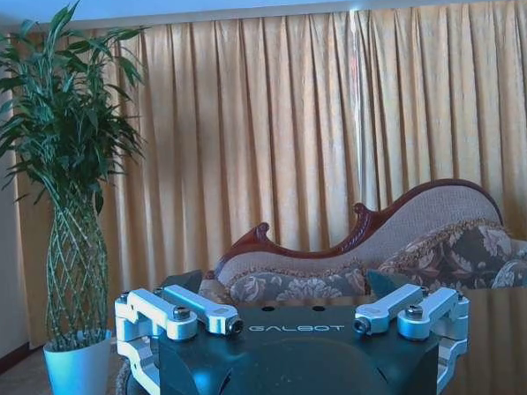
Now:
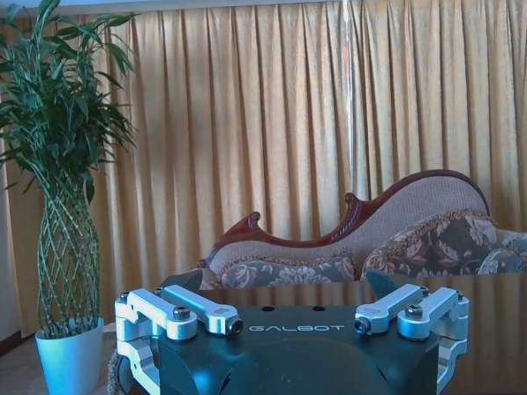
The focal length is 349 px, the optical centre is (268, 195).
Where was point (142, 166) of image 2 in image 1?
[151, 177]
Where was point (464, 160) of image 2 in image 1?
[475, 168]
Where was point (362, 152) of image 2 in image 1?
[371, 161]
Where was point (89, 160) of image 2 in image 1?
[98, 172]
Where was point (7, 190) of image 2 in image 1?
[18, 201]
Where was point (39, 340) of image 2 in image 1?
[47, 353]
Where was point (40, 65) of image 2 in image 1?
[51, 79]
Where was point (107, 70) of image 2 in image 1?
[116, 83]
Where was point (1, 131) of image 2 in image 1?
[13, 144]
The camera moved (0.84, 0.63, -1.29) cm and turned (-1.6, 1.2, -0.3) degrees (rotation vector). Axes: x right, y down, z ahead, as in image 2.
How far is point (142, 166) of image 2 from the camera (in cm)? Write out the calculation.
Match in image 1: (151, 177)
Lens distortion: small
With the camera's turn undone = (151, 177) rotated by (1.6, -1.2, 0.3) degrees = (143, 166)
Disparity in x = 143 − 142 = 1 px, too small to triangulate
Depth ≈ 252.4 cm
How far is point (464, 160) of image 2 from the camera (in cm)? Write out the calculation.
Match in image 1: (475, 168)
Lens distortion: small
With the camera's turn undone = (475, 168) rotated by (1.6, -1.2, 0.3) degrees = (466, 160)
Disparity in x = 466 − 464 = 2 px, too small to triangulate
Depth ≈ 255.1 cm
